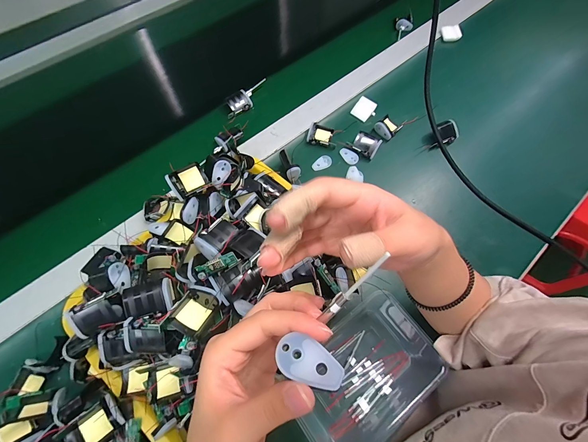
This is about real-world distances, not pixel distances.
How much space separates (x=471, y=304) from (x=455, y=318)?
2.4 centimetres

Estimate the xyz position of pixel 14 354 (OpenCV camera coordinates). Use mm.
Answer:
(-343, 163, 342)

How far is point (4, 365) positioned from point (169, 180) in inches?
11.64

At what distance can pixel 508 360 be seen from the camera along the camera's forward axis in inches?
9.64

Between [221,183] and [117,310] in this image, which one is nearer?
[117,310]

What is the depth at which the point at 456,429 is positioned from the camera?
236 millimetres

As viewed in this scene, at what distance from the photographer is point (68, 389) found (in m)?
0.34

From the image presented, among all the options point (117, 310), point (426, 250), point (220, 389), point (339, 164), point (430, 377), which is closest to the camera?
point (220, 389)

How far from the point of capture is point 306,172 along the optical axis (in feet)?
1.52

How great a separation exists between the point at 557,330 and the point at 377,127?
0.37 meters

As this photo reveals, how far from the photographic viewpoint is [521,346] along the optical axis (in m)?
0.23

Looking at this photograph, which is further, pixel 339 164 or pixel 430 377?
pixel 339 164

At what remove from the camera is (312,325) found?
147 mm

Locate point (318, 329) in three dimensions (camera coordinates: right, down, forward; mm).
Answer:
(13, 57, 146)

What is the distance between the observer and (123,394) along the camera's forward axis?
1.009 ft

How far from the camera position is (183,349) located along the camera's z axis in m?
0.25

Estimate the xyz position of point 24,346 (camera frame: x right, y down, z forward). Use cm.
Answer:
(-33.6, 15.6, 34.7)

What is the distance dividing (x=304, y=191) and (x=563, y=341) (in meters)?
0.23

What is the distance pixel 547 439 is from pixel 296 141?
436 millimetres

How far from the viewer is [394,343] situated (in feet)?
1.19

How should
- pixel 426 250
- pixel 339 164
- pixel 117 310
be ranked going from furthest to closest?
pixel 339 164
pixel 117 310
pixel 426 250

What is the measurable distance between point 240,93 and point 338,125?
186 millimetres

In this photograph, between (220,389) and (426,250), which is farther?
(426,250)
